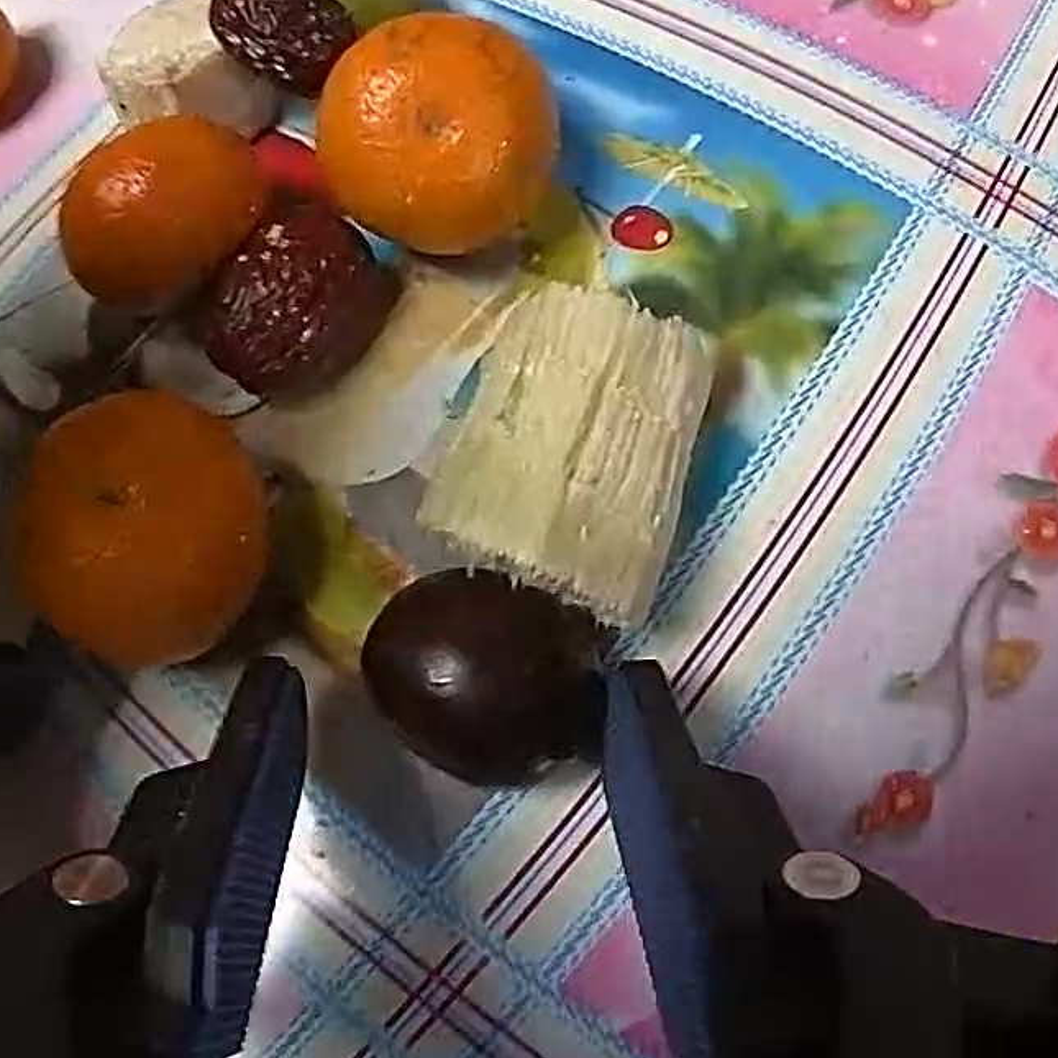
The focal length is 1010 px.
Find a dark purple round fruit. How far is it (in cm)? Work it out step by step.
Pixel: (487, 673)
Opposite edges: (479, 784), (485, 569)
Apparent size = √((485 − 479)² + (784 − 569)²) = 215 px
Physical size ≈ 2.5 cm
Distance from the camera = focal length × physical size / apparent size = 1010 × 2.5 / 215 = 11.7 cm
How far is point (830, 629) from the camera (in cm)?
12.9
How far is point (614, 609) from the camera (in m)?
0.116
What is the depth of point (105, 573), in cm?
12.1
